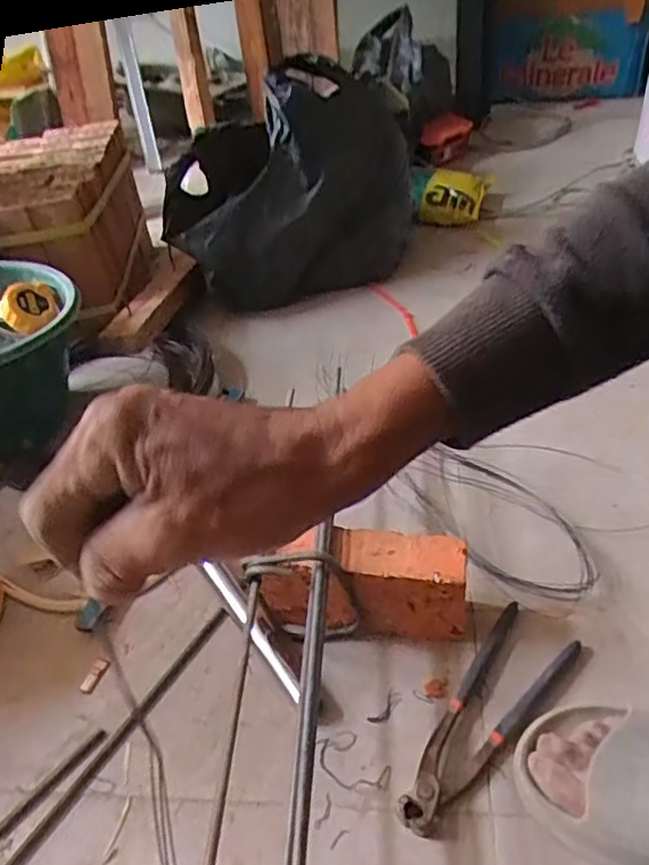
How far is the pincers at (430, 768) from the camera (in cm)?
57.4
